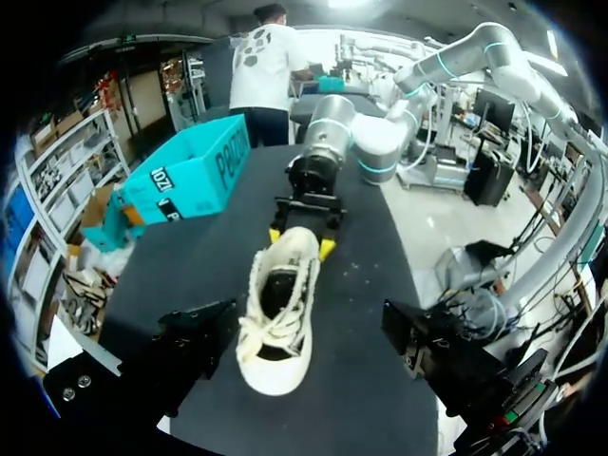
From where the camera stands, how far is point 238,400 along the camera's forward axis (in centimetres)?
19.8

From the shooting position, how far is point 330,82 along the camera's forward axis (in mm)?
2146

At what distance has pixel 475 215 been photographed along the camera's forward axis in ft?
4.834

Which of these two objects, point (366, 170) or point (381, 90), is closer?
point (366, 170)

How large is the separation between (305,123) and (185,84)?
3.088 m

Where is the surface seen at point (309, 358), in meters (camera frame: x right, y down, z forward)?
(-0.001, 0.161, 0.224)

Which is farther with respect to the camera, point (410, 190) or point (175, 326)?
point (410, 190)

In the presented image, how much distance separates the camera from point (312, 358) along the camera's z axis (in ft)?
0.803

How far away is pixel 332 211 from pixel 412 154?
216.5cm

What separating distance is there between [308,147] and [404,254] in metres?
0.275

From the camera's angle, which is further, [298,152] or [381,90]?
[381,90]

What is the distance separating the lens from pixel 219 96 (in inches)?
51.96

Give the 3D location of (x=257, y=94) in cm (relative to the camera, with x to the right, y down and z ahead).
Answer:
(-26.4, -71.0, 81.9)

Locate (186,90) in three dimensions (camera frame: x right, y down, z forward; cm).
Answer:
(-219.0, -254.9, 237.5)

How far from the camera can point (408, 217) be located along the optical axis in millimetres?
1475

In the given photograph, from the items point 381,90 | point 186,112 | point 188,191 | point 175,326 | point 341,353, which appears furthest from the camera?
point 381,90

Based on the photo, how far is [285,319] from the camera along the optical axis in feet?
0.679

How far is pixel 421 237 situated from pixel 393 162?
1.106 m

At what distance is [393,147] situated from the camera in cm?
39.1

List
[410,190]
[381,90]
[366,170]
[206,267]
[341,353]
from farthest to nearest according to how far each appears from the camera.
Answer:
[381,90]
[410,190]
[366,170]
[206,267]
[341,353]

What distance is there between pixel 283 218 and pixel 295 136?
115.0 cm

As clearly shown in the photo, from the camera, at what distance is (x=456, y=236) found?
132.1 centimetres

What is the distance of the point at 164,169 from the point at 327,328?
0.464 metres
